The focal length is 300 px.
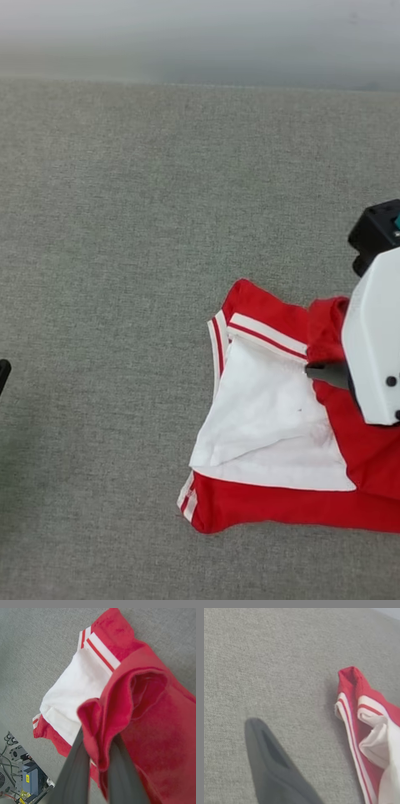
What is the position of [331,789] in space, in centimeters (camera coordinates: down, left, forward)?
(5.9, -1.9, 22.8)

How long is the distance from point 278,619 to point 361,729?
138mm

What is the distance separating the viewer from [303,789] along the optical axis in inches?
3.06

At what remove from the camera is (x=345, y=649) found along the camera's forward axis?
366 millimetres

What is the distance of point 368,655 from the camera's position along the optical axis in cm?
39.0

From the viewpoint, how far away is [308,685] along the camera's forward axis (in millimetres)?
279

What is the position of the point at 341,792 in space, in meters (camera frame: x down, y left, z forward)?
(0.061, -0.027, 0.234)

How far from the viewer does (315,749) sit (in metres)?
0.24

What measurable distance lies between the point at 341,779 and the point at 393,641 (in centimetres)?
28.4

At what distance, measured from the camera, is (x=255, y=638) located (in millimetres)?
274

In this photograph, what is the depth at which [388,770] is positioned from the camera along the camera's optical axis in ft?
0.84

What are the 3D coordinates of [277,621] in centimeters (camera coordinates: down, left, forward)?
(-8.6, 2.5, 31.6)

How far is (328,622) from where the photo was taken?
1.266 feet

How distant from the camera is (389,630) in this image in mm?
493
